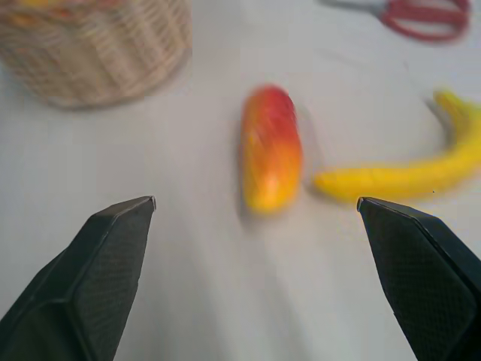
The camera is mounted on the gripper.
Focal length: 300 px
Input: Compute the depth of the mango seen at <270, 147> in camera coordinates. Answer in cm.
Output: 21.5 cm or so.
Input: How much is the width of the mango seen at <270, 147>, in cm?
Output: Just about 4.7 cm.
